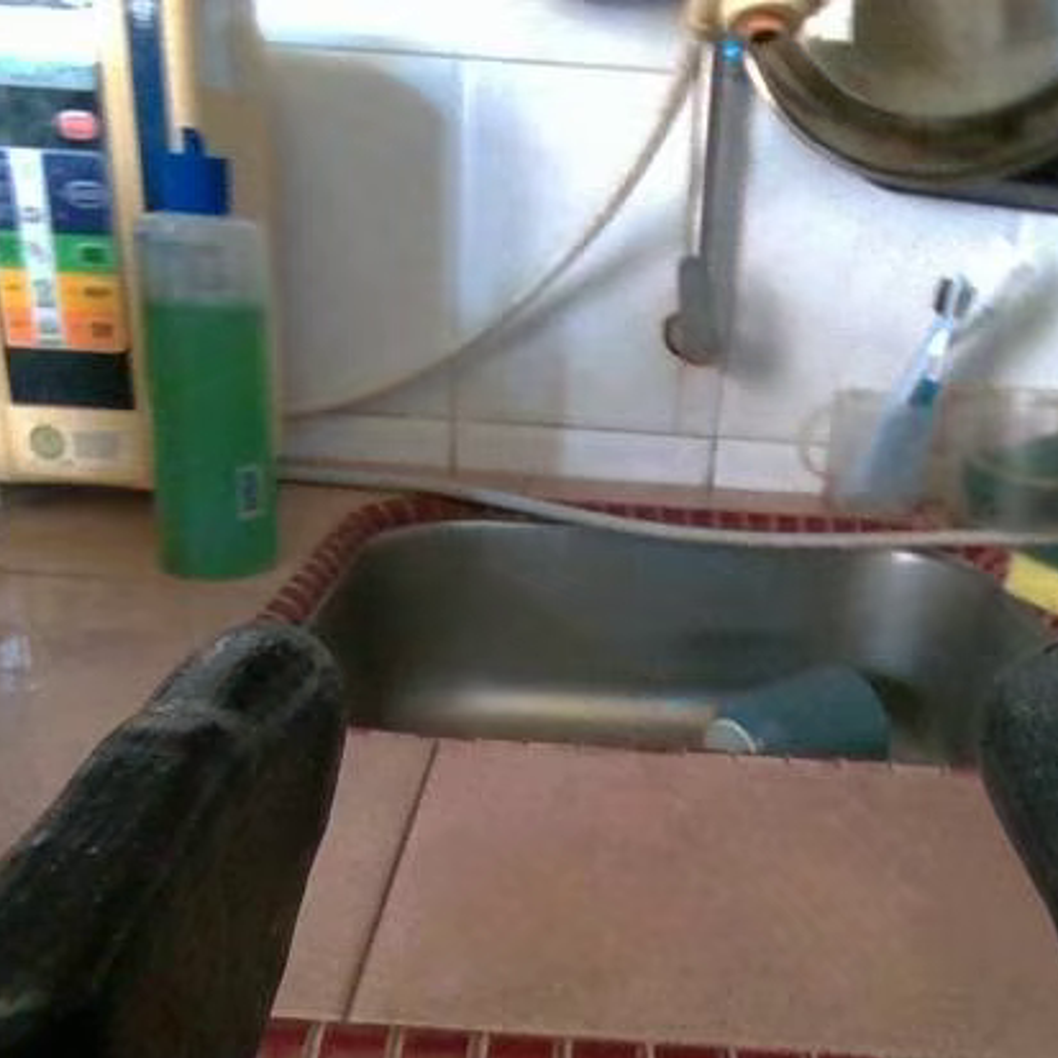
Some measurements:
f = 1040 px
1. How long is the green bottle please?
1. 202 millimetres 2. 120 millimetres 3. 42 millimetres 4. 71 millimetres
1.
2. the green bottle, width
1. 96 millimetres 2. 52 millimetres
2.
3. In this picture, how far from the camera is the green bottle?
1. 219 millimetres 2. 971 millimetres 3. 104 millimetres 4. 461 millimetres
4.
